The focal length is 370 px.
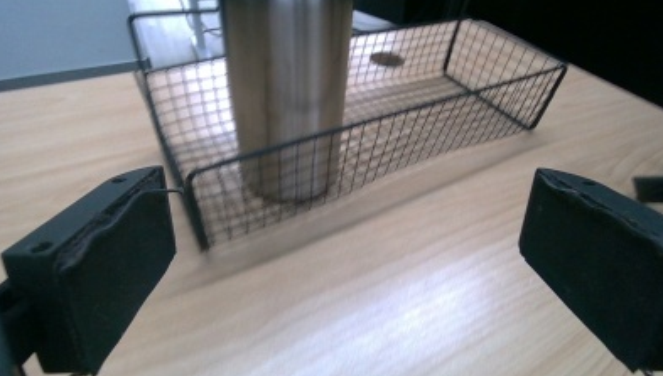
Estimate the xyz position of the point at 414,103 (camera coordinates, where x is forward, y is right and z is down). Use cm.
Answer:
(44.1, 9.9, -10.1)

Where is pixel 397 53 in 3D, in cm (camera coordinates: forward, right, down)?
(53.8, 9.6, -19.8)

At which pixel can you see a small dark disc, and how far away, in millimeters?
(385, 59), 521 millimeters

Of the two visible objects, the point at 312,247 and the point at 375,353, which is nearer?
the point at 375,353

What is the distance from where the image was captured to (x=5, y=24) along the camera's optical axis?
129.5cm

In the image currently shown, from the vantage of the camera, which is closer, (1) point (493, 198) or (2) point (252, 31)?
(2) point (252, 31)

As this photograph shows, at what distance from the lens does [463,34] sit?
24.04 inches

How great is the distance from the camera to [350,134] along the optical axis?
39.6 cm

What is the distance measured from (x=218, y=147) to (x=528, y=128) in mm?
338

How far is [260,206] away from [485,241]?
0.605 feet

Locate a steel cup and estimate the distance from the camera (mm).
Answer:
(287,85), 228 mm

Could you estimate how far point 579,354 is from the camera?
23.4cm

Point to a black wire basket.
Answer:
(506, 91)

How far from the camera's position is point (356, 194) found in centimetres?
32.4

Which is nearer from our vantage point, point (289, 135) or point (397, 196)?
point (289, 135)

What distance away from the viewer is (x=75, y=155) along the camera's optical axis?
1.103 feet

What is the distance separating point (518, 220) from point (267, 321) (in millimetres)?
224

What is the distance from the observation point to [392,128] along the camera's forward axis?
0.395 metres

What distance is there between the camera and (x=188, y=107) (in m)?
0.403

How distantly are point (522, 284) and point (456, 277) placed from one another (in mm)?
48
